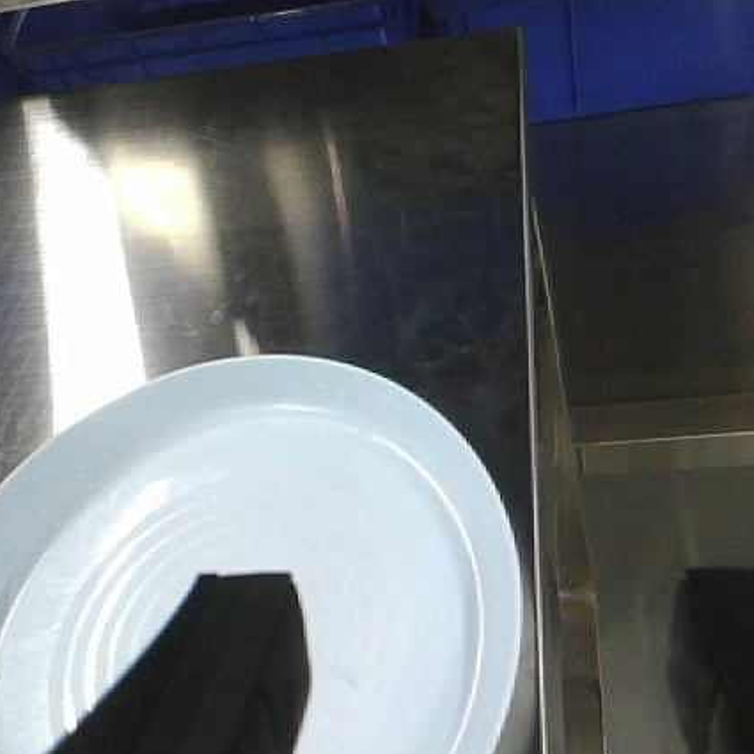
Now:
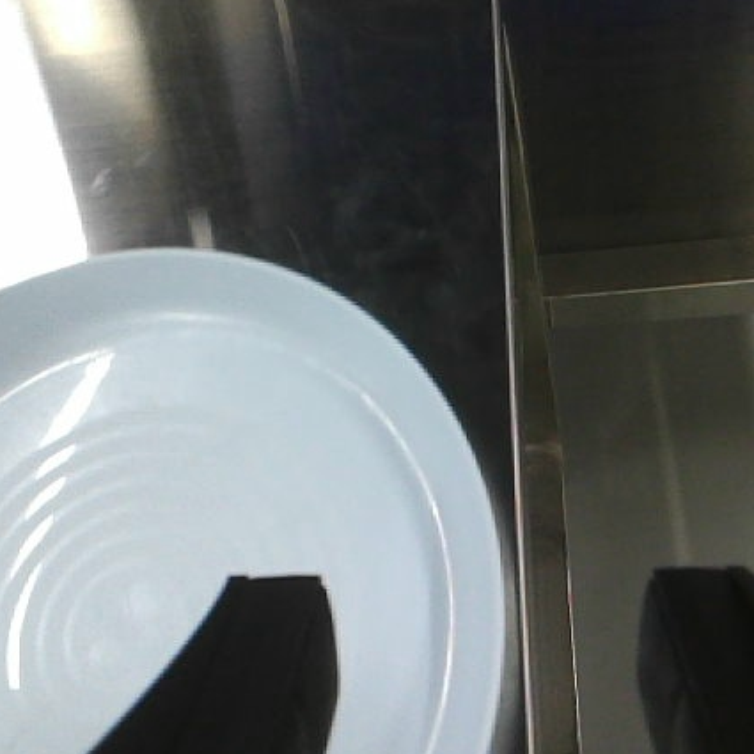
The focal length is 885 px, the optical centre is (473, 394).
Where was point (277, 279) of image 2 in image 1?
[354, 377]
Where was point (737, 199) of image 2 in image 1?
[751, 360]
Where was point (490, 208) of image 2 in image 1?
[518, 330]
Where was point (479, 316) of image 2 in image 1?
[508, 408]
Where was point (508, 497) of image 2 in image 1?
[528, 544]
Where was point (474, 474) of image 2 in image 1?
[500, 519]
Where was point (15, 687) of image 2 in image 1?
hidden
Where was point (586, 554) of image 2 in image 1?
[623, 711]
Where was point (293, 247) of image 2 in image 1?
[365, 359]
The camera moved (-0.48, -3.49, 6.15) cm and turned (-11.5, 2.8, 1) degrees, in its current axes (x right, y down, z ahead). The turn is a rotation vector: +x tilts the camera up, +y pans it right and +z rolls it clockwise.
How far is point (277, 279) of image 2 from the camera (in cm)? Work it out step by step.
Same point in image 1: (354, 377)
Lens distortion: small
Corrected for the turn = (354, 377) rotated by (11.5, -2.8, -1) degrees = (304, 198)
Disparity in y = 198 - 279 = -81 px
Pixels from centre = 198 - 394 = -196 px
Depth = (focal length * move down - pixels from centre * move ahead) / disparity = (885 * (-3.49) - (-196) * 6.15) / (-81) = (-3088.65 - (-1205.4)) / (-81) = -1883.25 / (-81) = 23.2 cm
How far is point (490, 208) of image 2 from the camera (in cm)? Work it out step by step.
Same point in image 1: (518, 330)
Lens distortion: small
Corrected for the turn = (518, 330) rotated by (11.5, -2.8, -1) degrees = (473, 146)
Disparity in y = 146 - 208 = -62 px
Pixels from centre = 146 - 394 = -248 px
Depth = (focal length * move down - pixels from centre * move ahead) / disparity = (885 * (-3.49) - (-248) * 6.15) / (-62) = (-3088.65 - (-1525.2)) / (-62) = -1563.45 / (-62) = 25.2 cm
